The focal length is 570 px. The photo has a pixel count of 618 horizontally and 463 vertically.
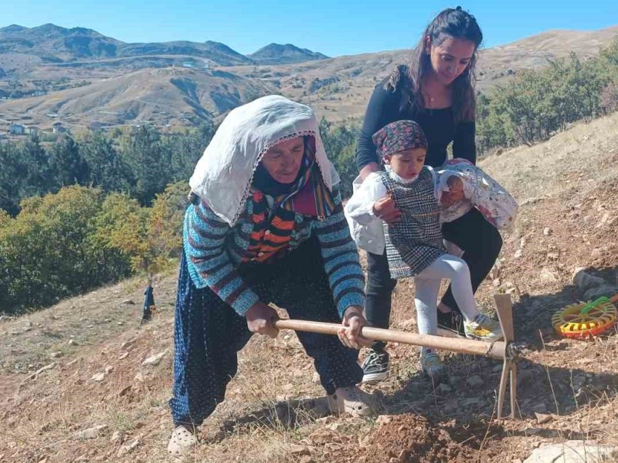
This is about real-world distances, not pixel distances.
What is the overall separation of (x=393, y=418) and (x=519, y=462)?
0.54 m

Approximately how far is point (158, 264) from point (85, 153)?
40167 millimetres

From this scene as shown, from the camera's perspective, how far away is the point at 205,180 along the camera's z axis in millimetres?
2468

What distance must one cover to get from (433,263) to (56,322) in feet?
39.9

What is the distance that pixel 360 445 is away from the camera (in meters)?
2.41

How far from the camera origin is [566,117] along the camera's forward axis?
41.3m

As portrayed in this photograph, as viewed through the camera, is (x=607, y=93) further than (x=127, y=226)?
Yes

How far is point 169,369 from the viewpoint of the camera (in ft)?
16.2

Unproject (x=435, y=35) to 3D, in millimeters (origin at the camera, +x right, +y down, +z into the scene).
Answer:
(676, -1044, 2996)

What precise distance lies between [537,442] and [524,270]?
2.29 meters

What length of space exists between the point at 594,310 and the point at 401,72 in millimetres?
1674

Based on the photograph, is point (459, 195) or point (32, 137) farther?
point (32, 137)

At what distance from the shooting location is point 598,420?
2199 mm

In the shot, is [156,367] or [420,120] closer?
[420,120]

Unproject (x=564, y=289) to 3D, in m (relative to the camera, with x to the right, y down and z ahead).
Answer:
(1.69, 0.38, 3.67)

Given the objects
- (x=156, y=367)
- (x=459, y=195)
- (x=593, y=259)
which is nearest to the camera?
(x=459, y=195)

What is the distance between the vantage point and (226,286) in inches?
105

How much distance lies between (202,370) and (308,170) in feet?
3.87

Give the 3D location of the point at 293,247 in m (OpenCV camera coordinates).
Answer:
(-0.07, 0.08, 2.88)

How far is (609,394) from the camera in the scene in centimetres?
235

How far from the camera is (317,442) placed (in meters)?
2.52

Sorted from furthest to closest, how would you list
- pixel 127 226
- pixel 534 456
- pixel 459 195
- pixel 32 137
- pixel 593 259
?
pixel 32 137 > pixel 127 226 > pixel 593 259 > pixel 459 195 > pixel 534 456

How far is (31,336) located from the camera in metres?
12.0
